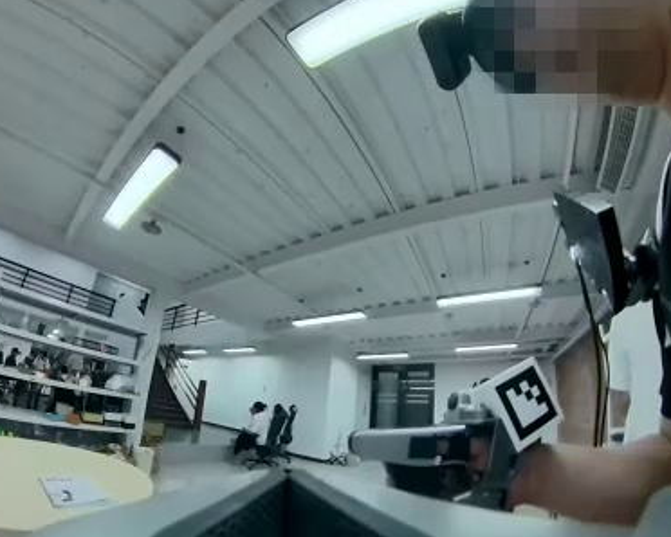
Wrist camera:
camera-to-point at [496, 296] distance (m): 3.0
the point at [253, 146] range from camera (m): 2.0
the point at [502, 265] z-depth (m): 3.2
